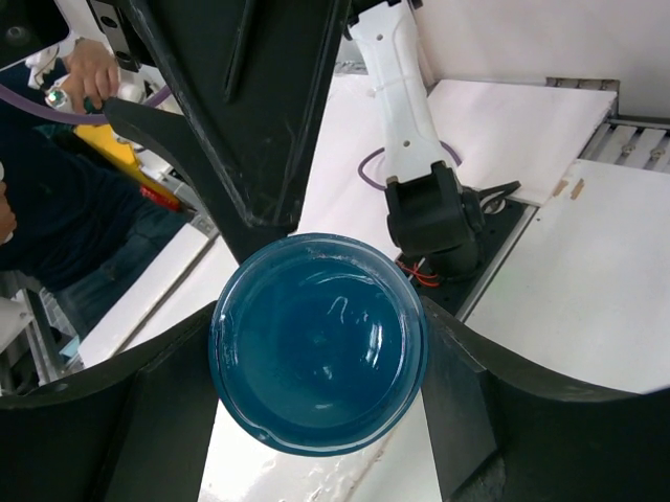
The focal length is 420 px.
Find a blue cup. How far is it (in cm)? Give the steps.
Location: (319, 337)
Edge pixels: (318, 234), (318, 455)
Span in pixels = 455 - 234 = 221 px
Real span ~ 6.3 cm
Distance from the camera = focal length * real span / span in pixels = 420 * 6.3 / 221 = 12.0 cm
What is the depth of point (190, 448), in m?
0.10
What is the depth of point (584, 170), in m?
0.48
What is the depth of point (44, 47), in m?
0.18
